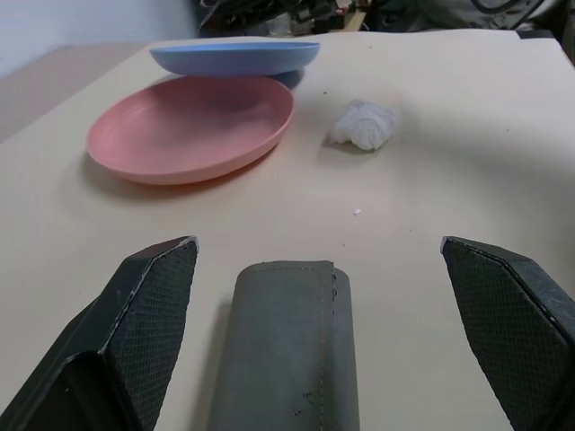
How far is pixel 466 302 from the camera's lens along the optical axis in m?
0.089

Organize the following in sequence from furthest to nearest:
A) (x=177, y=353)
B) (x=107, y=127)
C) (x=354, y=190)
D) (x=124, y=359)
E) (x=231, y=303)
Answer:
1. (x=107, y=127)
2. (x=354, y=190)
3. (x=231, y=303)
4. (x=177, y=353)
5. (x=124, y=359)

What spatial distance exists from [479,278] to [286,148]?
0.856 ft

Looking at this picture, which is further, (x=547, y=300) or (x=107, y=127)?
(x=107, y=127)

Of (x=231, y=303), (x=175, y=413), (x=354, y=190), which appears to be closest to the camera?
(x=175, y=413)

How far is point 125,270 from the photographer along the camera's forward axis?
7.3 cm

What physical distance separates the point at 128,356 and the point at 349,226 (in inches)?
7.82

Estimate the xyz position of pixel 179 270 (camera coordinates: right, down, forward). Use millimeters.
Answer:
(-27, 13, 89)

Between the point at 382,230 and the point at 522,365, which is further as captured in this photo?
the point at 382,230

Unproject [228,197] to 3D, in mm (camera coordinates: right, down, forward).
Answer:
(-47, -16, 286)

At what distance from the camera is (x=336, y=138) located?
0.326m

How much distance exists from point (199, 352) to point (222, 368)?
2.7 cm

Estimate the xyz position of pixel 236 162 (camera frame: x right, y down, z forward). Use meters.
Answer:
(-0.043, -0.047, 0.299)

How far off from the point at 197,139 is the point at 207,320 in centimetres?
20.4

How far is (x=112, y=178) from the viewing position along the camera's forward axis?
328 millimetres

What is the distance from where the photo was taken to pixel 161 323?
75 mm

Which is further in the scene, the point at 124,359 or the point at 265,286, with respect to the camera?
the point at 265,286

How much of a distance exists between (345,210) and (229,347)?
0.132 m

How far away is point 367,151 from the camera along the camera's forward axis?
1.025 feet

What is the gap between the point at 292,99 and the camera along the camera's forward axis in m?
0.347

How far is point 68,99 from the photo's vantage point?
494 mm

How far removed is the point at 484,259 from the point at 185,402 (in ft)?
0.493

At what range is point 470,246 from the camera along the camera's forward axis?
0.295 feet
